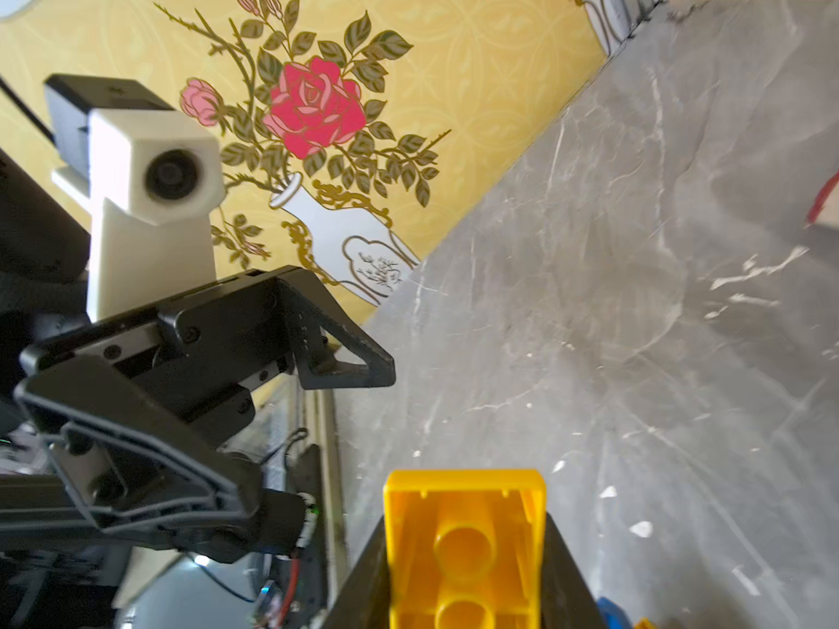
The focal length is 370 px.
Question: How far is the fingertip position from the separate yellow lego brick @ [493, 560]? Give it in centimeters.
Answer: 2.3

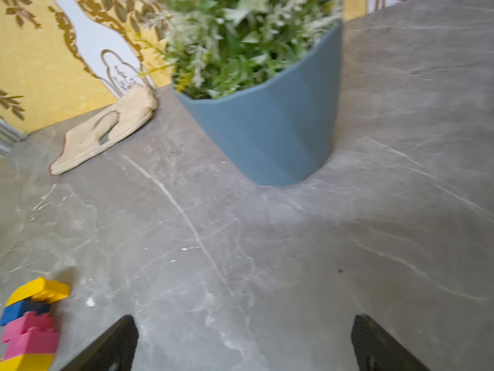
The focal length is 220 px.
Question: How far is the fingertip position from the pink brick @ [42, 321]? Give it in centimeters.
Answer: 29.9

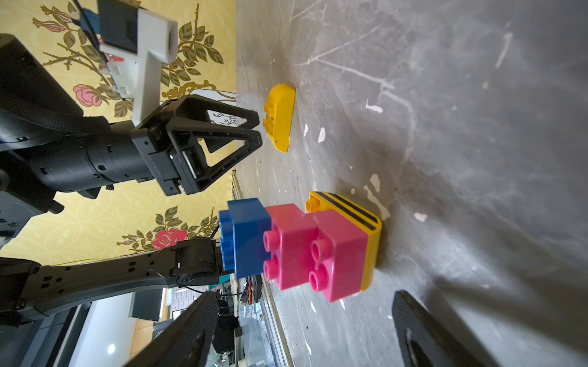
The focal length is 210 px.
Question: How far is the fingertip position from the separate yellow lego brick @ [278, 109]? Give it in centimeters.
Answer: 16.9

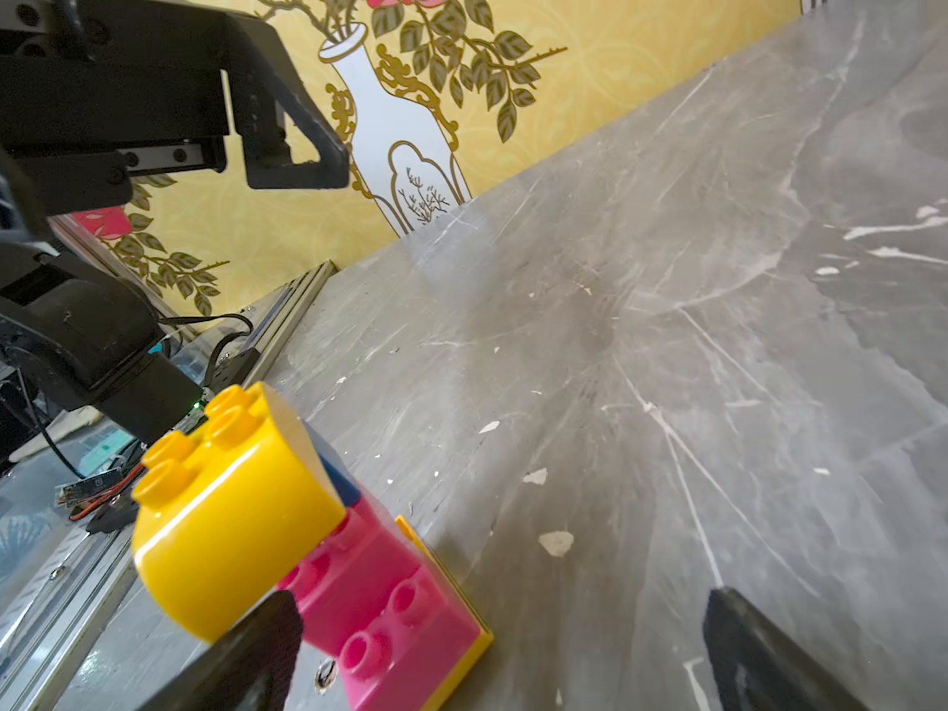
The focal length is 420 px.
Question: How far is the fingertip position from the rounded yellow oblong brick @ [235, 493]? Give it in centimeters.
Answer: 6.0

